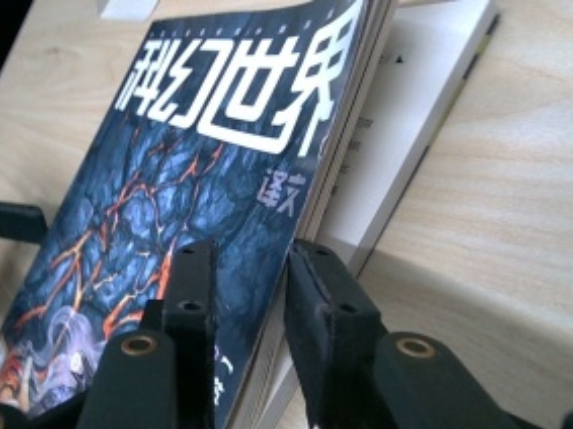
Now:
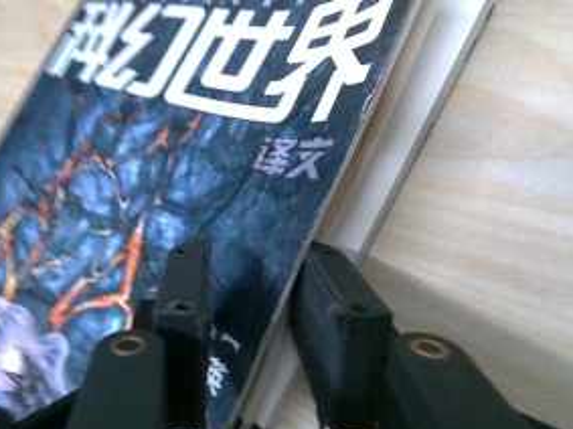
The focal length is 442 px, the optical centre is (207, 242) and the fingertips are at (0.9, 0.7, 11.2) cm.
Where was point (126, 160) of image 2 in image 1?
[164, 188]
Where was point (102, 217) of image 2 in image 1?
[144, 240]
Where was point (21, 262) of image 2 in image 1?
[86, 277]
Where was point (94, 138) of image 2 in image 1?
[143, 168]
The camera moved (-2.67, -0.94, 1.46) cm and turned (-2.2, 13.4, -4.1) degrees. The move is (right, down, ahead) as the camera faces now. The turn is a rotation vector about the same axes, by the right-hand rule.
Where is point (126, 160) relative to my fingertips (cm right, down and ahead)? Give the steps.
In image 1: (164, 188)
Lens distortion: small
With the camera's turn undone = (164, 188) rotated by (2.2, -13.4, 4.1) degrees = (60, 160)
Disparity in x = 60 − 126 = -66 px
Pixels from centre = 60 − 207 = -147 px
Depth = (focal length × move right − pixels from centre × move ahead) / disparity = (442 × (-2.67) − (-147) × 1.46) / (-66) = (-1180.14 − (-214.62)) / (-66) = -965.52 / (-66) = 14.6 cm
Right of the camera = (x − centre x) × depth / focal length = (126 − 207) × 14.6 / 442 = -2.7 cm
Down from the camera = (y − centre y) × depth / focal length = (160 − 242) × 14.6 / 442 = -2.7 cm
From the fingertips = (right, down, depth) − fingertips = (-2.7, -2.7, 14.6) − (0.9, 0.7, 11.2) = (-3.6, -3.4, 3.4) cm
Between the fingers? no
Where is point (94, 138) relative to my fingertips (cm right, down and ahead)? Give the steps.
In image 1: (143, 168)
Lens distortion: small
With the camera's turn undone = (143, 168) rotated by (2.2, -13.4, 4.1) degrees = (37, 136)
Disparity in x = 37 − 94 = -57 px
Pixels from centre = 37 − 207 = -170 px
Depth = (focal length × move right − pixels from centre × move ahead) / disparity = (442 × (-2.67) − (-170) × 1.46) / (-57) = (-1180.14 − (-248.2)) / (-57) = -931.94 / (-57) = 16.3 cm
Right of the camera = (x − centre x) × depth / focal length = (94 − 207) × 16.3 / 442 = -4.2 cm
Down from the camera = (y − centre y) × depth / focal length = (138 − 242) × 16.3 / 442 = -3.8 cm
From the fingertips = (right, down, depth) − fingertips = (-4.2, -3.8, 16.3) − (0.9, 0.7, 11.2) = (-5.1, -4.5, 5.1) cm
Between the fingers? no
